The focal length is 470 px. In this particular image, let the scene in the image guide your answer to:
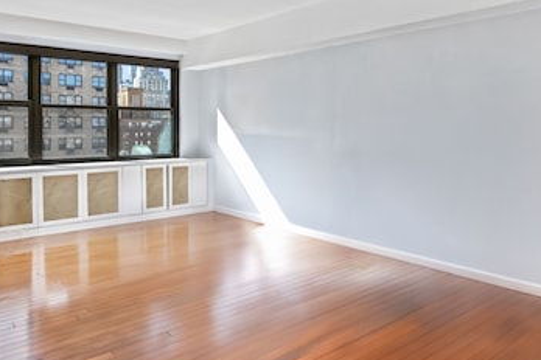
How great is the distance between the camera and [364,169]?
5123mm

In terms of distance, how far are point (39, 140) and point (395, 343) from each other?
17.4ft

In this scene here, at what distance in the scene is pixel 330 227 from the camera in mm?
5643

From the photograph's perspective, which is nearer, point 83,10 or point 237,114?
point 83,10

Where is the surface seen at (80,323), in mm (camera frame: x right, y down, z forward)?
(-1294, 971, 3482)

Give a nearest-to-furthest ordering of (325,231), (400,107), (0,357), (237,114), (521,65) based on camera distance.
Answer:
(0,357) < (521,65) < (400,107) < (325,231) < (237,114)

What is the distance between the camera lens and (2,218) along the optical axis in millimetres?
5734

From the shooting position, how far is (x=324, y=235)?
572 centimetres

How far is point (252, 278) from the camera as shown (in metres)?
4.39

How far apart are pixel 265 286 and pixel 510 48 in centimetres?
291

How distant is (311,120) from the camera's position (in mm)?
5700

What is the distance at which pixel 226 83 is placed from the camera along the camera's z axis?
710cm

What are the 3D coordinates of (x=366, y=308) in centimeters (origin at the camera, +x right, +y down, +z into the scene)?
(74, 96, 366)

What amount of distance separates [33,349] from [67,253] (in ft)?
7.38

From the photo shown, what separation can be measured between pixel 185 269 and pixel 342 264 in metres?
1.53

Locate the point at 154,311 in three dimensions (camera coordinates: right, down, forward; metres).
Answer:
(-0.84, 0.95, 3.67)

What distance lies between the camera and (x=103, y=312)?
3.67 m

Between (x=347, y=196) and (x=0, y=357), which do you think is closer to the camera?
(x=0, y=357)

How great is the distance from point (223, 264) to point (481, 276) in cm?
242

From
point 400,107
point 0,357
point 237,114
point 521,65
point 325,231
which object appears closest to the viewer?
point 0,357

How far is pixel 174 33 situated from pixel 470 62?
13.5 feet

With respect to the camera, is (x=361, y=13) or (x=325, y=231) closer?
(x=361, y=13)

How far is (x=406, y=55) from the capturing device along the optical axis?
179 inches
